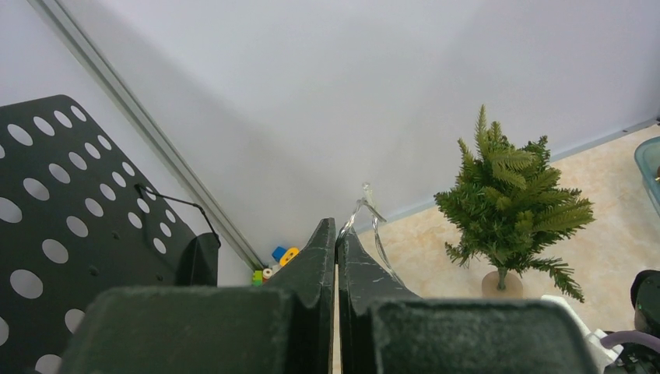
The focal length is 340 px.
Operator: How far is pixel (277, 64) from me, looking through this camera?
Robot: 66.4 centimeters from the camera.
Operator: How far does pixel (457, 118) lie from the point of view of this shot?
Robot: I'd say 81.7 centimeters.
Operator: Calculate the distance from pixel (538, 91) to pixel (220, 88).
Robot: About 73.7 centimeters, straight-line.
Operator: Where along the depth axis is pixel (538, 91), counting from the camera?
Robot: The depth is 81.1 centimeters.
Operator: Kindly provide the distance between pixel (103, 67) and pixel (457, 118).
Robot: The distance is about 74.3 centimeters.
